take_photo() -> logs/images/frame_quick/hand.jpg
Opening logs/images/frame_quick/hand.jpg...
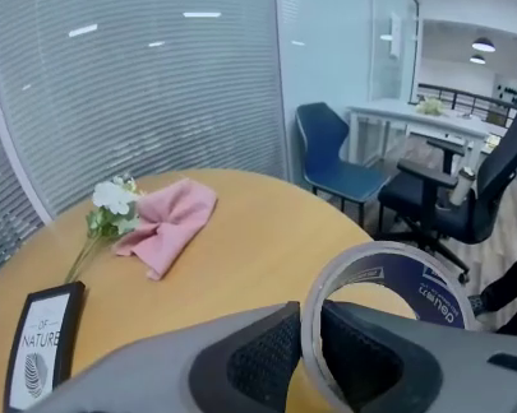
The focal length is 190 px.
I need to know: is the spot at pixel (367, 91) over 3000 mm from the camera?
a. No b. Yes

a

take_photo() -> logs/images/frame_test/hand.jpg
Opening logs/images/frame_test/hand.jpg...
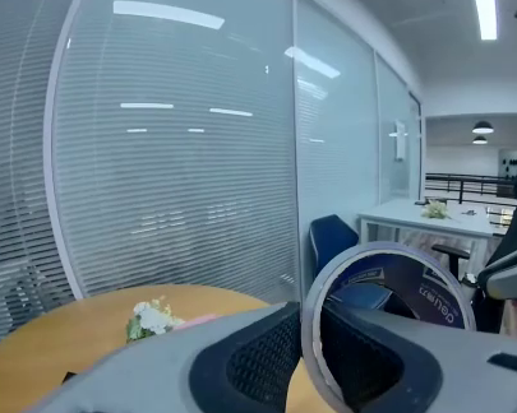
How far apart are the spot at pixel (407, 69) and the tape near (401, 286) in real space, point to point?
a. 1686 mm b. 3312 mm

b

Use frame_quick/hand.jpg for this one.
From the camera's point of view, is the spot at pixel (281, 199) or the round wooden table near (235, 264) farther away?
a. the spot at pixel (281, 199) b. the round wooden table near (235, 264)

a

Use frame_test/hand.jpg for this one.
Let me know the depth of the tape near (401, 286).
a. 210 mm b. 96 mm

b

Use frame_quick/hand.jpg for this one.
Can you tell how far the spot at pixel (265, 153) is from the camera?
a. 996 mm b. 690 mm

a

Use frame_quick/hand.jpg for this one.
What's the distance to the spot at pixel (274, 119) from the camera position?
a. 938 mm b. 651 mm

a

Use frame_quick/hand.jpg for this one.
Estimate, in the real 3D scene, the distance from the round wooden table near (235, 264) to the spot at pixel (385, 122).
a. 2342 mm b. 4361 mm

a

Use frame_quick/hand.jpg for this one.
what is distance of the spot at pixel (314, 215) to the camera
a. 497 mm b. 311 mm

b

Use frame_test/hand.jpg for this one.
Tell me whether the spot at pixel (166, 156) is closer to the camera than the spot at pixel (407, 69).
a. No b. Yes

b

